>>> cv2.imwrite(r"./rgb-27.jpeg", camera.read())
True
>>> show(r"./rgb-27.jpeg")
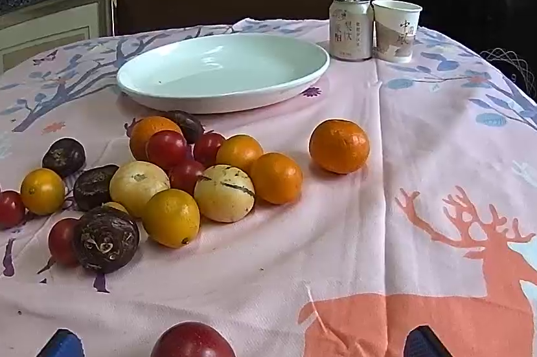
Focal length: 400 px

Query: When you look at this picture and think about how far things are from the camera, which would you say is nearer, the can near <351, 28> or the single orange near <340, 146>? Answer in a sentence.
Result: Between the single orange near <340, 146> and the can near <351, 28>, the nearer to the camera turns out to be the single orange.
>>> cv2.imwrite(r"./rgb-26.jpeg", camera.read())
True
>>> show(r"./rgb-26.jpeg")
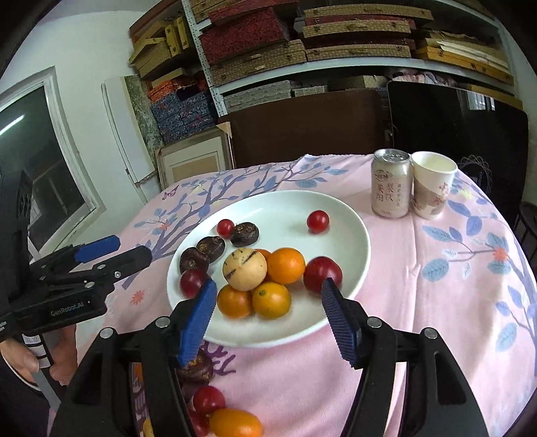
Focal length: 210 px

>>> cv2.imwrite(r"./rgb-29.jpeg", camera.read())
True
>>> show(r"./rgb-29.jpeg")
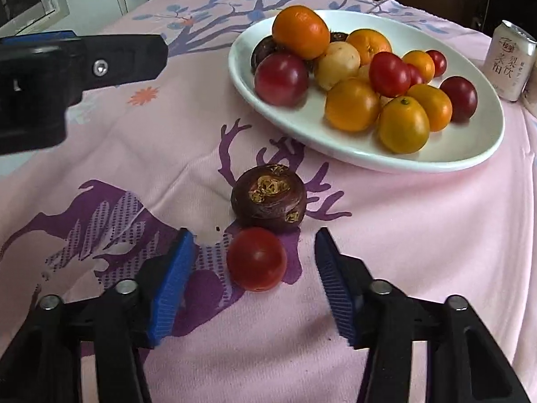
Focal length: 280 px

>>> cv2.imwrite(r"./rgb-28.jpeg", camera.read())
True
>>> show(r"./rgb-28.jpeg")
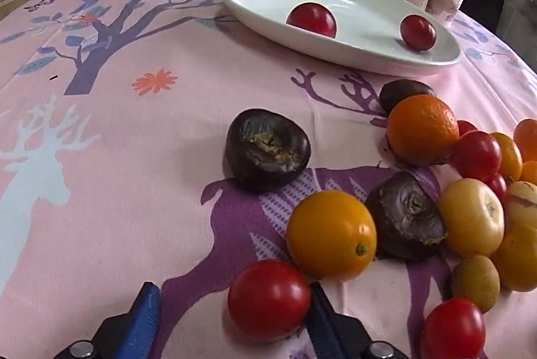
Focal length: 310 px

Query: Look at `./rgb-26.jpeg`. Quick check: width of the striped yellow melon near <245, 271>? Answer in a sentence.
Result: In reality, the striped yellow melon near <245, 271> is 1.6 inches wide.
